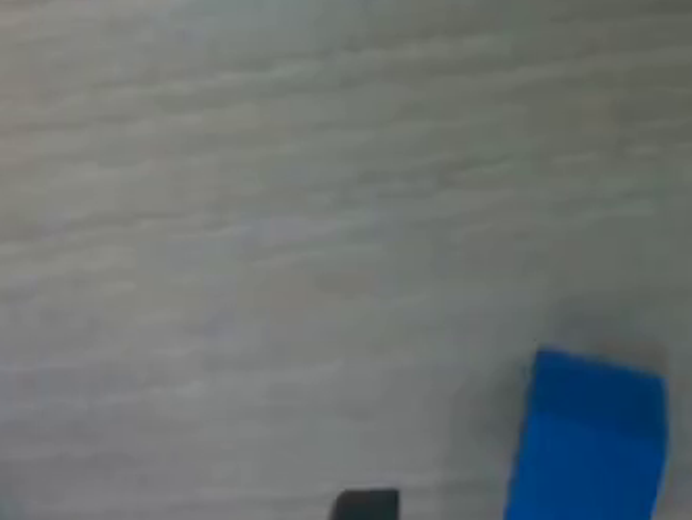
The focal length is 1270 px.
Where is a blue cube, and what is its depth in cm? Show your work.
Position in the image: (593, 450)
Endpoints: (520, 445), (660, 473)
Size in the image = √((660 - 520)² + (473 - 445)²) = 143 px
Actual size ≈ 2.5 cm
Distance = focal length · actual size / size in the image = 1270 · 2.5 / 143 = 22.2 cm
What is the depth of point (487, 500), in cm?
25.4
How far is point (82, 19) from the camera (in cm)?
24.6
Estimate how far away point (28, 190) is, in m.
0.252
